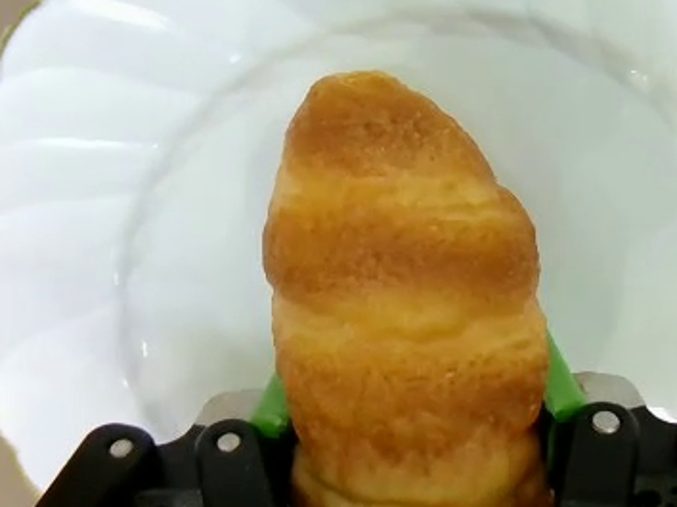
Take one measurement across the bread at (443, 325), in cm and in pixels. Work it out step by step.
True span ≈ 4.4 cm
Endpoints: (273, 347), (543, 313)
Span in the image = sqrt((543 - 273)^2 + (347 - 313)^2) = 272 px
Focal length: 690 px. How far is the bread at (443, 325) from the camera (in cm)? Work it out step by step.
Distance = focal length * true span / span in the image = 690 * 4.4 / 272 = 11.2 cm
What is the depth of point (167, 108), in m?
0.131
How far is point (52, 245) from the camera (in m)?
0.138
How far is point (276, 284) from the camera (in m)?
0.111
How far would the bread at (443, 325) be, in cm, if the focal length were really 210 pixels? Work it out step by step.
Distance = focal length * true span / span in the image = 210 * 4.4 / 272 = 3.4 cm
